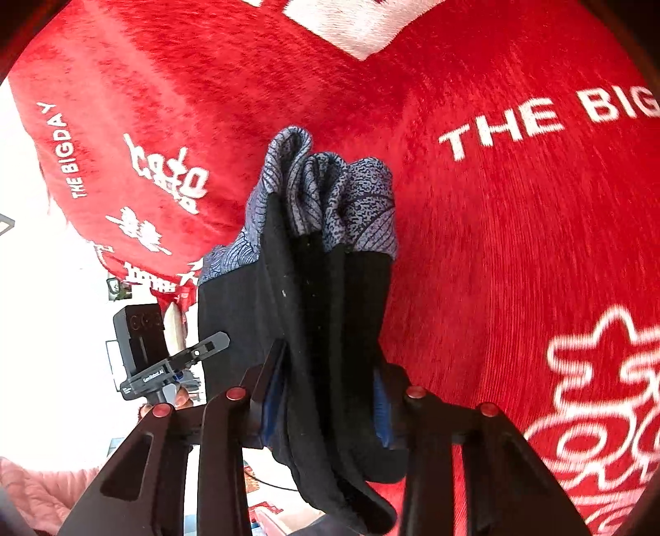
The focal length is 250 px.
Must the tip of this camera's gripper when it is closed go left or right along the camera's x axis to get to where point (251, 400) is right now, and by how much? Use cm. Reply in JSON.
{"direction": "left", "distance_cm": 2.5}

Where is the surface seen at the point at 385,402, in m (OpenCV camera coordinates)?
(0.021, 0.042, 0.078)

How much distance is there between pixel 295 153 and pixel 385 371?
0.323 feet

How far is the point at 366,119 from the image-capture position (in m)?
0.19

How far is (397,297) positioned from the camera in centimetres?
18.4

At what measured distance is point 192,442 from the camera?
0.06 metres

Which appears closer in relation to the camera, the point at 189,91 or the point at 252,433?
the point at 252,433

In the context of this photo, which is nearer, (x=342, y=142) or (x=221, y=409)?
(x=221, y=409)

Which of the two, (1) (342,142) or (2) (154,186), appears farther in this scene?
(2) (154,186)

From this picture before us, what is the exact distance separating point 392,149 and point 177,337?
1567 millimetres

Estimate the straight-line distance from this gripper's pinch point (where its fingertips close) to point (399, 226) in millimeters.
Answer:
111

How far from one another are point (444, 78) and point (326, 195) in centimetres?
14.7

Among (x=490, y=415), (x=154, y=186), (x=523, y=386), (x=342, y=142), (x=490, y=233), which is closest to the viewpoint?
(x=490, y=415)

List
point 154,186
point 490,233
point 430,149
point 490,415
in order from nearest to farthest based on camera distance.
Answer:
point 490,415, point 490,233, point 430,149, point 154,186

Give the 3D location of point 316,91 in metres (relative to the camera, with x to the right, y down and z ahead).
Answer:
(-0.006, -0.145, 0.154)

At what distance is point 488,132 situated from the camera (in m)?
0.12

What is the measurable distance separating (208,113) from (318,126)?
10.0 centimetres

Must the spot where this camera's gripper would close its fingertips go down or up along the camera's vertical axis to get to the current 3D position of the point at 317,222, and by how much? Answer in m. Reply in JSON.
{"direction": "up", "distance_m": 0.060}

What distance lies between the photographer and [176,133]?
19.0cm

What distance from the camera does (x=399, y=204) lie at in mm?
185

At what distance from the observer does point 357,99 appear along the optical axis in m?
0.17

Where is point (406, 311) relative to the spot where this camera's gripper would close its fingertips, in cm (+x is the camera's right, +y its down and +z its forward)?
(5.9, -1.4, 4.7)

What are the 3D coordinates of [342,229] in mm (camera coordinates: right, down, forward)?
(7, -21, 100)

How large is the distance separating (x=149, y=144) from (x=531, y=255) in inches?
14.08

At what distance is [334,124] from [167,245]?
1.752 ft

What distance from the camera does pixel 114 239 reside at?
599 millimetres

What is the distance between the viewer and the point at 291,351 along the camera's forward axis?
100mm
